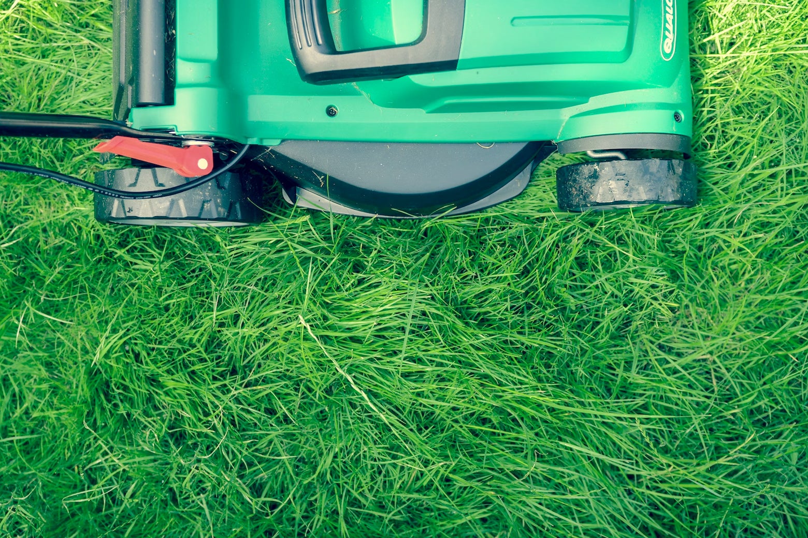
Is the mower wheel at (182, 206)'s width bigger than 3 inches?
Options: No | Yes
No

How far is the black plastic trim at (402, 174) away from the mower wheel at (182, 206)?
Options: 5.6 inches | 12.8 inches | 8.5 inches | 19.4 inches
8.5 inches

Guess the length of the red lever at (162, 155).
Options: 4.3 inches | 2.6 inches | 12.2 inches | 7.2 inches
4.3 inches

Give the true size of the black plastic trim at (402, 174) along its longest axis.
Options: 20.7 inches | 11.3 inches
11.3 inches

